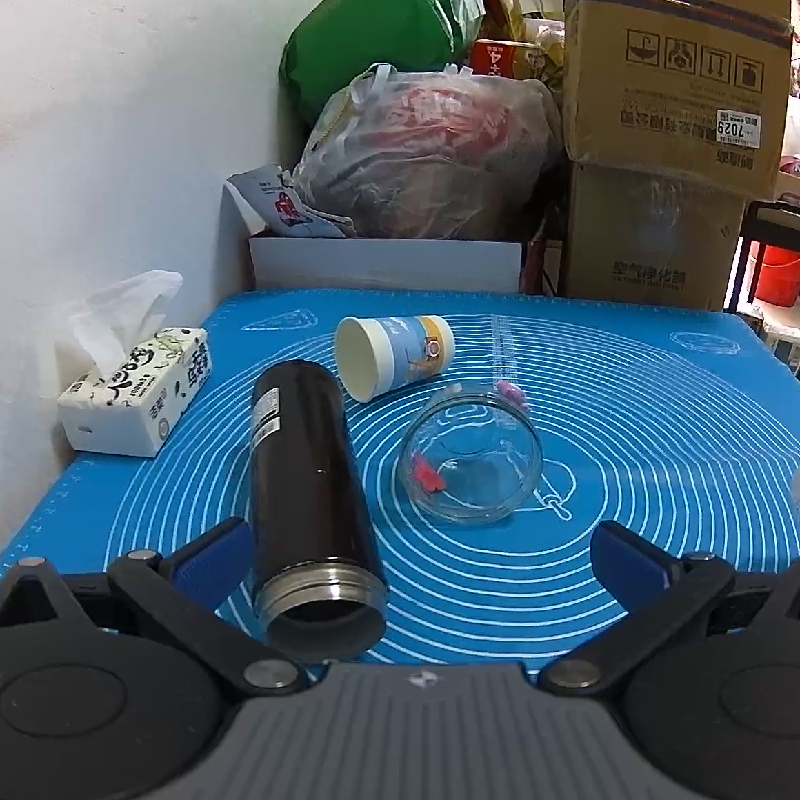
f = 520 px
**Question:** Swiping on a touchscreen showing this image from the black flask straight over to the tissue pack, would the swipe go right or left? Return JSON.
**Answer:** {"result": "left"}

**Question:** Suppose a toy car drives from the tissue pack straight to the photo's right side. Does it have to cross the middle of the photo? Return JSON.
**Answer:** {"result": "yes"}

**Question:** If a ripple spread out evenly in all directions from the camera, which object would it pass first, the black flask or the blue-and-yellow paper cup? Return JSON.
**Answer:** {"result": "the black flask"}

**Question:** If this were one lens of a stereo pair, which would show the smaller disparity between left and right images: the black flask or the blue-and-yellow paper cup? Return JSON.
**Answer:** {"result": "the blue-and-yellow paper cup"}

